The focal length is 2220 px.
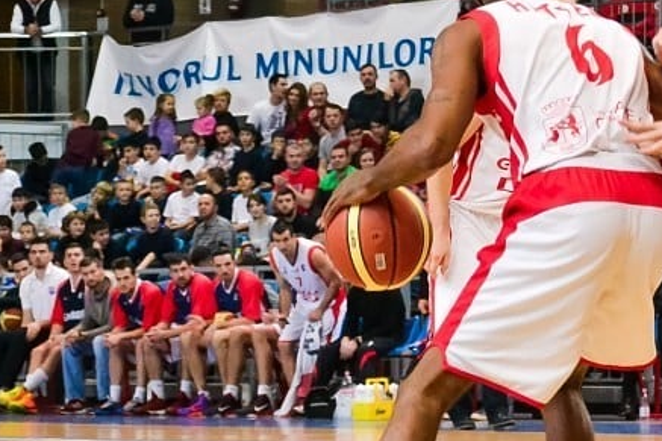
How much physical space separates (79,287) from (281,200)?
2.57 meters

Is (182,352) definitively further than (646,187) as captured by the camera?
Yes

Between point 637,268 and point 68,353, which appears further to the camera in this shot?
point 68,353

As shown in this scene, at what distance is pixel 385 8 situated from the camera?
24.8 meters

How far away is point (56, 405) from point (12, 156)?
773cm

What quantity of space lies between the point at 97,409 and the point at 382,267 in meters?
15.7

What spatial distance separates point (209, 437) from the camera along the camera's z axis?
15.5m

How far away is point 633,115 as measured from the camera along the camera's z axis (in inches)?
210

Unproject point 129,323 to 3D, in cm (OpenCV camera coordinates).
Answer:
(-187, 96, 2081)

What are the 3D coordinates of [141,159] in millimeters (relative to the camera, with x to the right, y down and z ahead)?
(-2093, -672, 24793)

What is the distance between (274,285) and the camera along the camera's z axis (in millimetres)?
20119

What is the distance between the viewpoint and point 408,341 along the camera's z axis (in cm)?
1832

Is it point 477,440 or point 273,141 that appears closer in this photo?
point 477,440

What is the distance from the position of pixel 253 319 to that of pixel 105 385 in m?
2.20

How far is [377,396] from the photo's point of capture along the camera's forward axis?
17684 mm

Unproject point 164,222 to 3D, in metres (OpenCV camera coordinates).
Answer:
(-1.71, 0.02, 23.03)

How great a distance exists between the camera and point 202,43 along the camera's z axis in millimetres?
26308

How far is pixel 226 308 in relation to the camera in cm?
1984

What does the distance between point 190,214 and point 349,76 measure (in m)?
3.11

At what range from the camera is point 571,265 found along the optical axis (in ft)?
16.8

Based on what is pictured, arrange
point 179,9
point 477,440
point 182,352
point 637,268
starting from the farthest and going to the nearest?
1. point 179,9
2. point 182,352
3. point 477,440
4. point 637,268

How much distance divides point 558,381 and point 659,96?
81 centimetres

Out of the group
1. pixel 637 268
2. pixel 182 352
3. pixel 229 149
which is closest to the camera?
pixel 637 268
